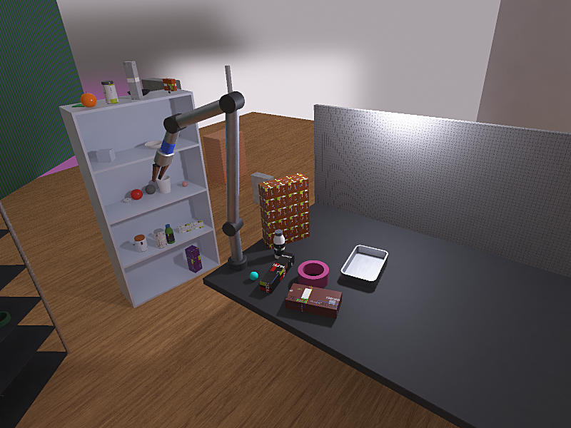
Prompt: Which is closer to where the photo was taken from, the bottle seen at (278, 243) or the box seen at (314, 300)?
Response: The box

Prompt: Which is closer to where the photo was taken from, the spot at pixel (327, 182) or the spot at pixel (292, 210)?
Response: The spot at pixel (292, 210)

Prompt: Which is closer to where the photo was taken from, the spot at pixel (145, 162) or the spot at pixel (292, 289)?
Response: The spot at pixel (292, 289)

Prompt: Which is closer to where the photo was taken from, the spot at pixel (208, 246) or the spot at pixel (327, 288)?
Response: The spot at pixel (327, 288)

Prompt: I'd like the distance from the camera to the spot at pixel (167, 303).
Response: 2.43 meters

